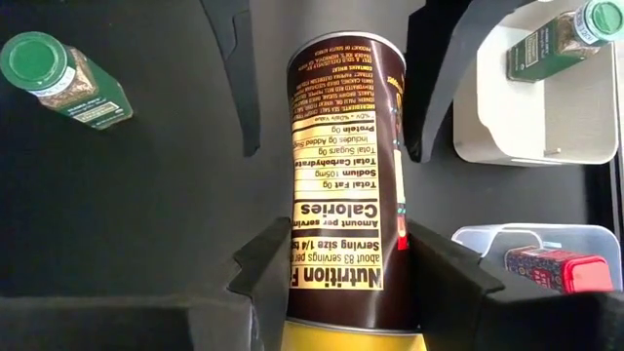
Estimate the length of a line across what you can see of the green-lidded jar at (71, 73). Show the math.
Real size ≈ 5.2 cm
Edge pixels: (49, 107), (84, 55)
Apparent size = √((84 − 49)² + (107 − 55)²) = 63 px
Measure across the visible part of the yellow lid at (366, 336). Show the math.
Real size ≈ 3.8 cm
Edge pixels: (283, 336), (421, 336)
Apparent size = 421 − 283 = 138 px
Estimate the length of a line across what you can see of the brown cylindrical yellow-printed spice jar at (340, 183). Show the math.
Real size ≈ 3.5 cm
Edge pixels: (294, 183), (402, 183)
Apparent size = 402 − 294 = 108 px
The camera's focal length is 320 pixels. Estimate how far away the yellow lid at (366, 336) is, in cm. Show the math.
Depth = focal length × real size ÷ apparent size = 320 × 3.8 ÷ 138 = 8.8 cm
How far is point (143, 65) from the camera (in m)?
0.346
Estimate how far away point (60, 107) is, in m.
0.262
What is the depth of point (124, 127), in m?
0.337
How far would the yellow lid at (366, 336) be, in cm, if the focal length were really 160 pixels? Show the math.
Depth = focal length × real size ÷ apparent size = 160 × 3.8 ÷ 138 = 4.4 cm
